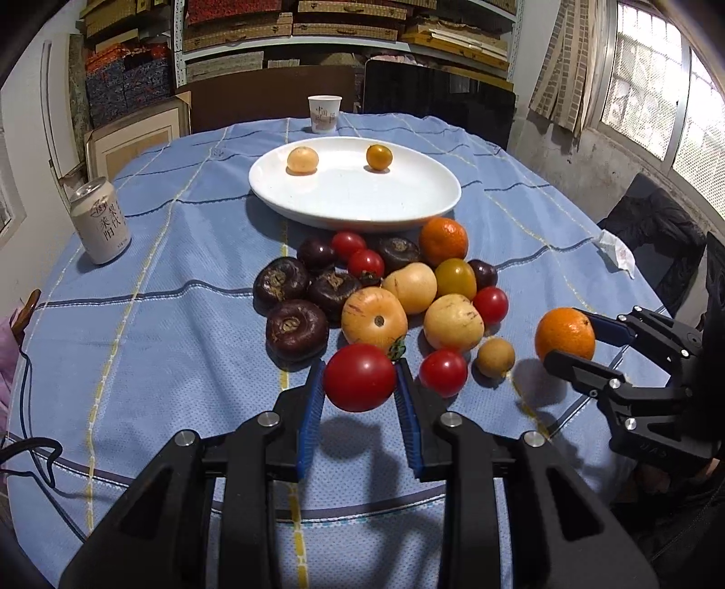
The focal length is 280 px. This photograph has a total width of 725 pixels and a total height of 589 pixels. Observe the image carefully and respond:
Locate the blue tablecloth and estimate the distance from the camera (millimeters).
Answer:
(159, 363), 160 millimeters

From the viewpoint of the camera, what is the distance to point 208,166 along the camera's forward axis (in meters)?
0.388

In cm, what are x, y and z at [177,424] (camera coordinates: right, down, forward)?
(-11.1, 7.7, 13.1)

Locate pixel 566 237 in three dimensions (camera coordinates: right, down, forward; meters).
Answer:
(0.310, -0.091, 0.323)

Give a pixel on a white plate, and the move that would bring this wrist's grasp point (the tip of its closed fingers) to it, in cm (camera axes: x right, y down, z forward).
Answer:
(353, 209), offset (-0.6, -13.3, 16.4)

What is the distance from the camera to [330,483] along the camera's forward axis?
125 millimetres

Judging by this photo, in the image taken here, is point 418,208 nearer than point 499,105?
Yes

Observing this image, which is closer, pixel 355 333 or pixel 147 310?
pixel 355 333

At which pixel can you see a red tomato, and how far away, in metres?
(359, 377), 0.103 metres

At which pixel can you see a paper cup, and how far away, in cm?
[323, 113], 48.7 cm

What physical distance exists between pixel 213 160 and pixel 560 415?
23.03 inches

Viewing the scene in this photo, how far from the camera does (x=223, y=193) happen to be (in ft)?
1.055

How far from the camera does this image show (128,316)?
0.182m

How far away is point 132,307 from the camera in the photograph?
0.622 feet

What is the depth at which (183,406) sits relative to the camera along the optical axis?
0.142 meters

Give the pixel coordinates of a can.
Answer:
[100, 220]

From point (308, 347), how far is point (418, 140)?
56.4cm

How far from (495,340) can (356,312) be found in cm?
9.6

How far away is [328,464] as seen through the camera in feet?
0.434

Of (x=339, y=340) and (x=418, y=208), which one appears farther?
(x=418, y=208)

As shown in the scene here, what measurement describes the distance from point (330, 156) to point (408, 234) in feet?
0.679

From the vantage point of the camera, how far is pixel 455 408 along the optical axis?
16.0 centimetres
